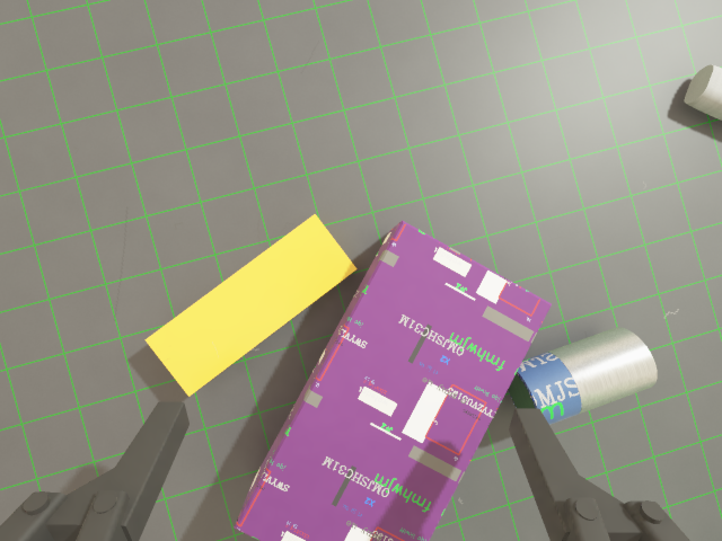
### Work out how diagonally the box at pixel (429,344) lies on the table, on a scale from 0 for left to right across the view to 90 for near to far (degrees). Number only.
61

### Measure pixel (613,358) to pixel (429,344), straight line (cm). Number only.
7.5

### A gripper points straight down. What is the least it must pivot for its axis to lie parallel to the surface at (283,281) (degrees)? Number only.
90

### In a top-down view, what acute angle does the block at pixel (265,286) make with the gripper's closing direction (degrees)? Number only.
39

